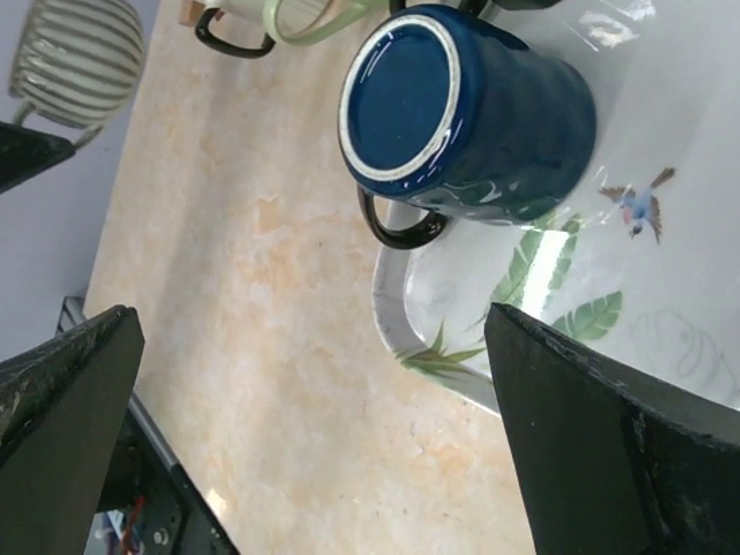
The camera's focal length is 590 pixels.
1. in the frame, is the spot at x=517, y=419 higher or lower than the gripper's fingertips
lower
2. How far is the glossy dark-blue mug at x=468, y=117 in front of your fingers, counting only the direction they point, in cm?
9.4 cm
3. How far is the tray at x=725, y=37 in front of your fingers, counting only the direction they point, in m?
0.127 m
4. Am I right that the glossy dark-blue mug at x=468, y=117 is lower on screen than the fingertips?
no
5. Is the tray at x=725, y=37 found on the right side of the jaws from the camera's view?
yes
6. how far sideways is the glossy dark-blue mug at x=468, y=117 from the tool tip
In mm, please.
right by 57 mm
